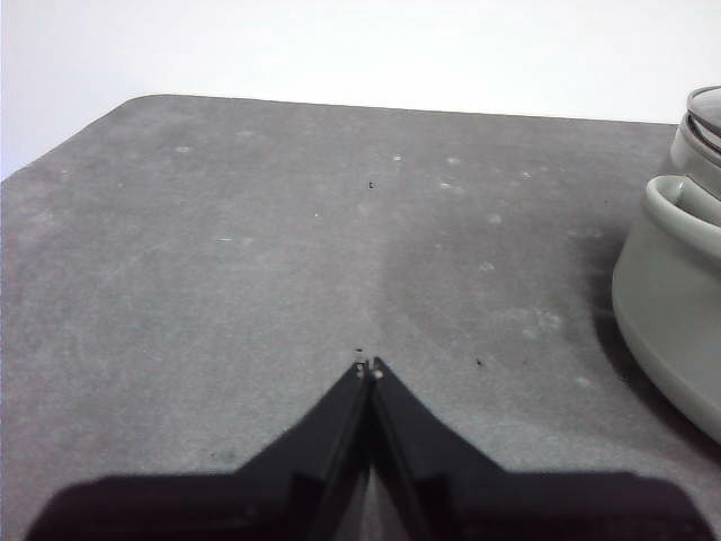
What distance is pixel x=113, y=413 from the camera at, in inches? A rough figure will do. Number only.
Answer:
10
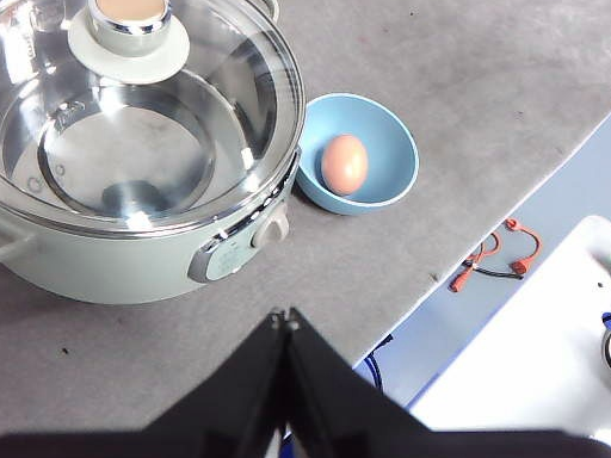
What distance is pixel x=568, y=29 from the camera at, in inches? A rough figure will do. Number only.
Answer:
28
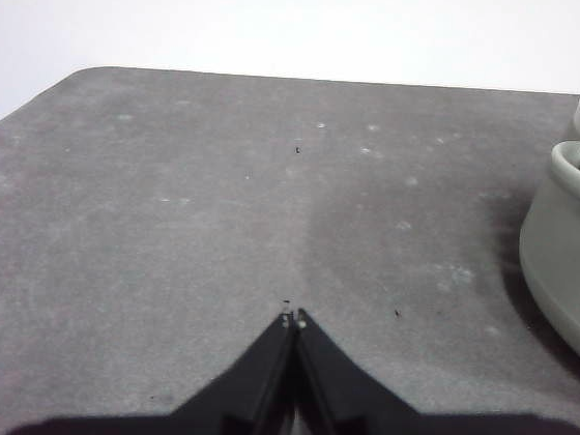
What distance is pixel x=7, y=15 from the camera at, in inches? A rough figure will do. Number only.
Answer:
28
